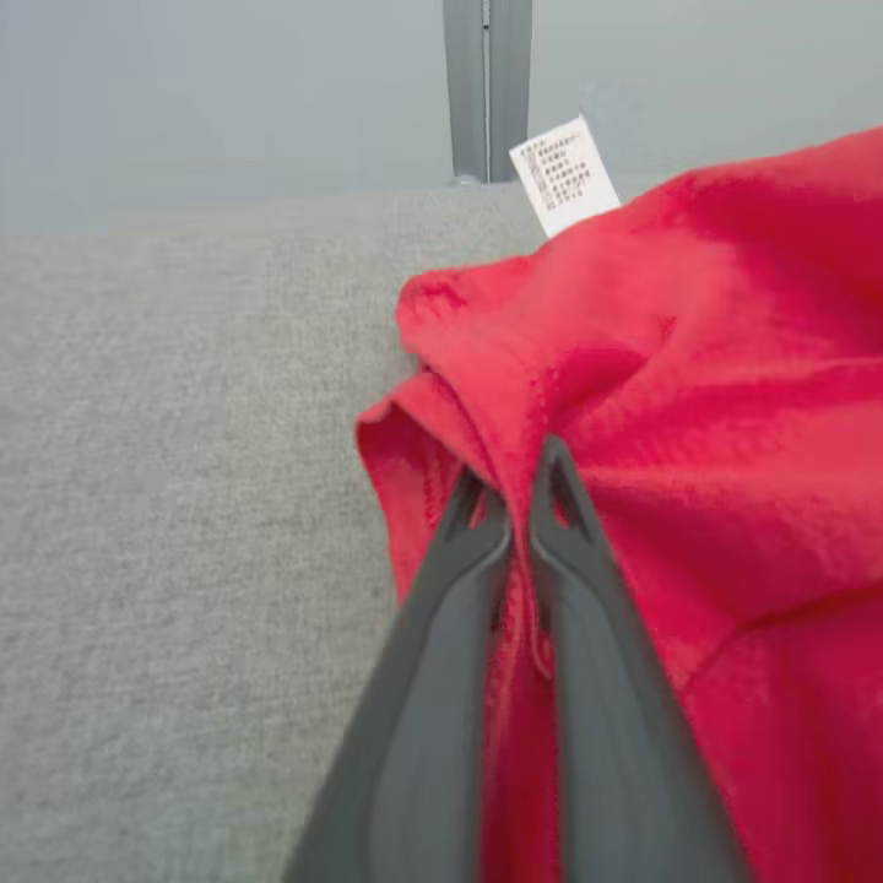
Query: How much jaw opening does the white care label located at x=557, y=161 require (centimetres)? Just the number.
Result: 2.6
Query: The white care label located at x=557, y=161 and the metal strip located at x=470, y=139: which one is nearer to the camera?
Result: white care label
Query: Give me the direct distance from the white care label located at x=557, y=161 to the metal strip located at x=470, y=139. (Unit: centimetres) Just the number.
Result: 42.3
